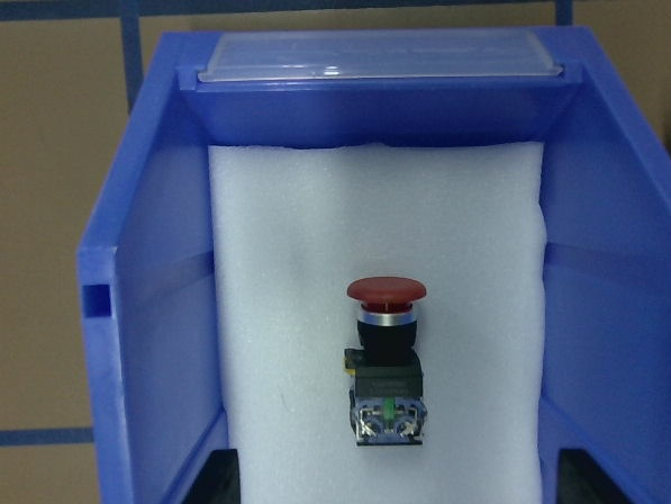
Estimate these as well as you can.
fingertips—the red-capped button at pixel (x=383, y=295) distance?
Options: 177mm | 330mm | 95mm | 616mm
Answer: 95mm
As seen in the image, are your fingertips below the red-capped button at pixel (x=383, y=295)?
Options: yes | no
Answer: yes
